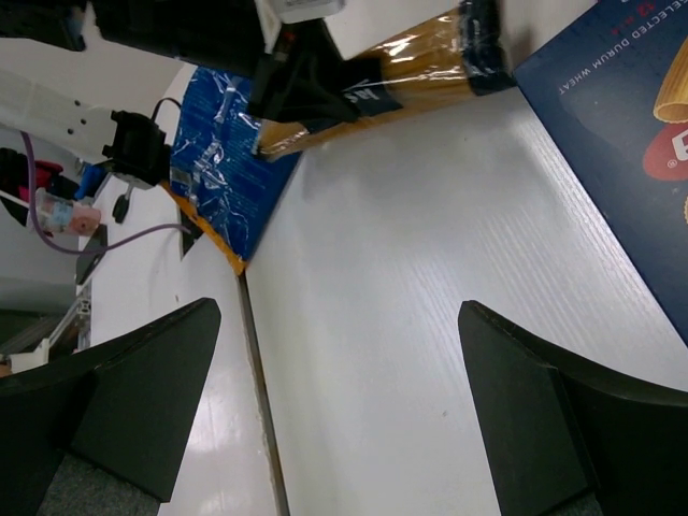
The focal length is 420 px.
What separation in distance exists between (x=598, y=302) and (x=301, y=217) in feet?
1.006

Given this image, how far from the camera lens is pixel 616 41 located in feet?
0.681

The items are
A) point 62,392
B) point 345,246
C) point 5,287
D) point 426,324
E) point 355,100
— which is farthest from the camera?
point 5,287

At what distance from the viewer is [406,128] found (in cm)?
39.3

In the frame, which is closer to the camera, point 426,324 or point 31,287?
point 426,324

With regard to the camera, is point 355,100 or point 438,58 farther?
point 355,100

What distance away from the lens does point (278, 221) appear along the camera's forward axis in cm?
49.8

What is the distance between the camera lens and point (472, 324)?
0.436 ft

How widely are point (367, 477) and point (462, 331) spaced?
9.91 inches

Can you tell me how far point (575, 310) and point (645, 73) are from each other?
0.139 m

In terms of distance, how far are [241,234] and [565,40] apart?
15.39 inches

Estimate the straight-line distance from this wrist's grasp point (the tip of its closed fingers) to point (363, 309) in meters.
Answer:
0.236

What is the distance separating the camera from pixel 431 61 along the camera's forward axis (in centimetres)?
31.2

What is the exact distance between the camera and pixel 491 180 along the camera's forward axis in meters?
0.324

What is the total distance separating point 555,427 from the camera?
0.255 feet

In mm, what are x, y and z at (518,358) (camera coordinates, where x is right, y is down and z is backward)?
(37, 23, -95)

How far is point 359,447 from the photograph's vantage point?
354mm

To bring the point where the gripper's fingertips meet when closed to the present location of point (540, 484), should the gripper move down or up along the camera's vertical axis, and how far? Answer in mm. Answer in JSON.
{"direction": "down", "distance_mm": 27}

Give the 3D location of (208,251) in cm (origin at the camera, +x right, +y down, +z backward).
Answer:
(-20.5, -0.6, -59.3)

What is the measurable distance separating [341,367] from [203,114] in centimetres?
33.8

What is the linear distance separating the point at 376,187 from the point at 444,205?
0.262ft

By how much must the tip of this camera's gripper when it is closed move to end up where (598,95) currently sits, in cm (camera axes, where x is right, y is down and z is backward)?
(12.8, -9.9, -6.0)

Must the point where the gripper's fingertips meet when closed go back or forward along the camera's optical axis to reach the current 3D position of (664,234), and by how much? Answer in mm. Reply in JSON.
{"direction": "forward", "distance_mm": 30}

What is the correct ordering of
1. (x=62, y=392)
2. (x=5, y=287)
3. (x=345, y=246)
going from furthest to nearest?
(x=5, y=287) > (x=345, y=246) > (x=62, y=392)

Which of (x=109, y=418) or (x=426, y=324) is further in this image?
(x=426, y=324)

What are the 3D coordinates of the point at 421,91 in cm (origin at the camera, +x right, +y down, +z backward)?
(5.3, -12.6, -32.6)

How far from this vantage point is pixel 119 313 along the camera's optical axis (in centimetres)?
77.3
